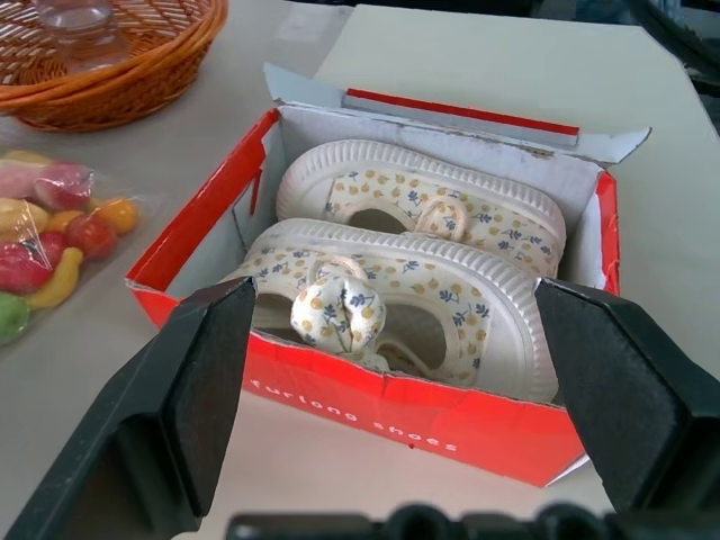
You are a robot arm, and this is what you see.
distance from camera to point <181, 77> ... 38cm
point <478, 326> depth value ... 18cm
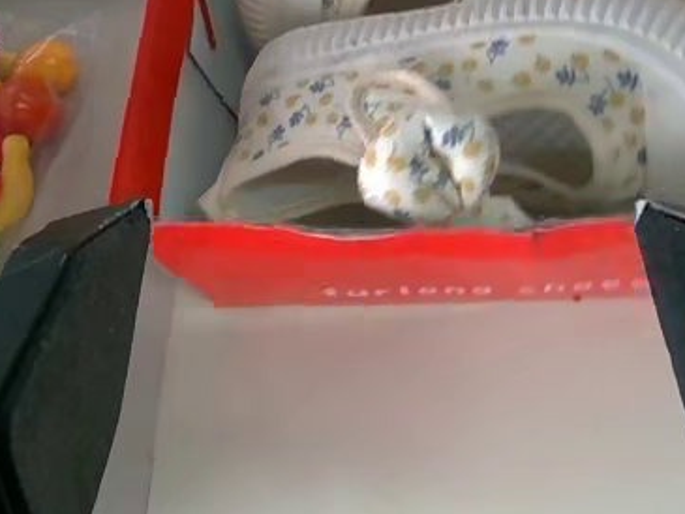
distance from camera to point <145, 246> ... 10cm
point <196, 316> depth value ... 26cm
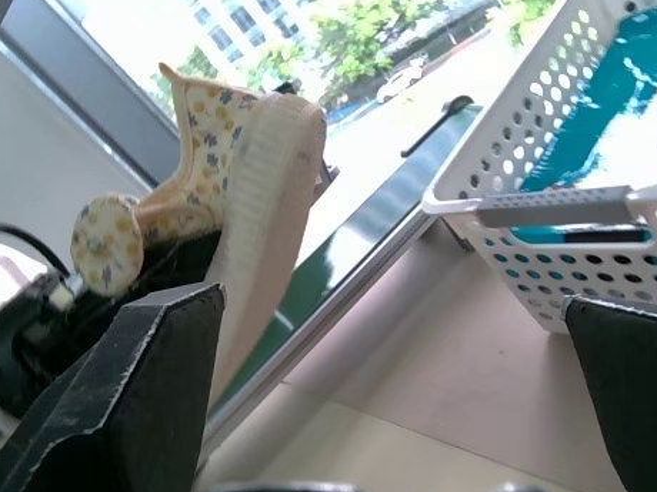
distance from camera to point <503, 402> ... 33cm
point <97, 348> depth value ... 7cm
